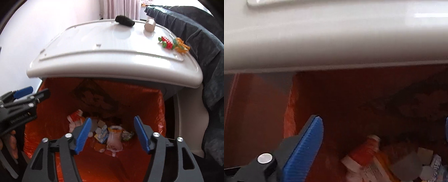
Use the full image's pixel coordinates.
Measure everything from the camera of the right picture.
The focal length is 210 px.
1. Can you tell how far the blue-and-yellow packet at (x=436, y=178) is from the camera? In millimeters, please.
346 mm
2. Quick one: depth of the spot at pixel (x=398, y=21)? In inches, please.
5.9 in
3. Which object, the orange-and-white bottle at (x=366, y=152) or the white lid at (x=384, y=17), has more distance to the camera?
the orange-and-white bottle
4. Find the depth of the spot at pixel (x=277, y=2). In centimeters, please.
19.8 cm
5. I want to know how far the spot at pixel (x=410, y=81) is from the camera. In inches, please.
8.4 in
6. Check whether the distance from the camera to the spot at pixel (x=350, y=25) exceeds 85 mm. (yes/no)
yes
